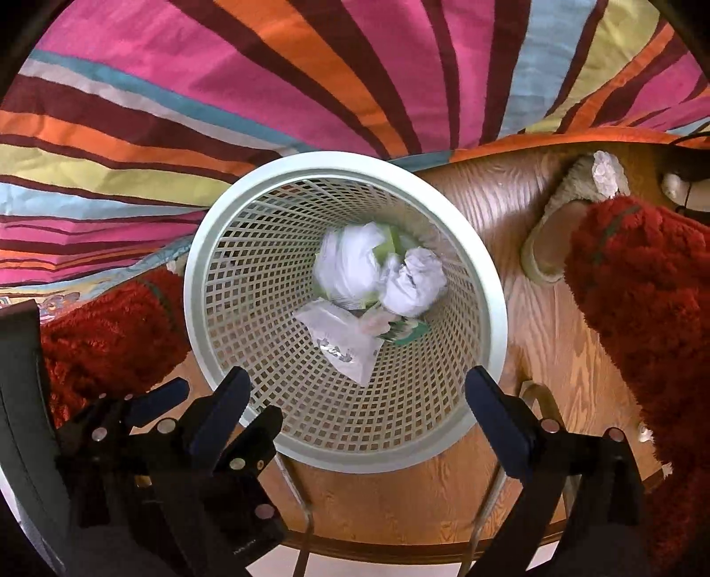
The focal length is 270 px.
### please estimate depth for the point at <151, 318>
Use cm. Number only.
24.0

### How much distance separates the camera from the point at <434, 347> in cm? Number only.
28.4

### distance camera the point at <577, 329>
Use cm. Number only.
33.4

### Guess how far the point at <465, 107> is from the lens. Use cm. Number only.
12.7

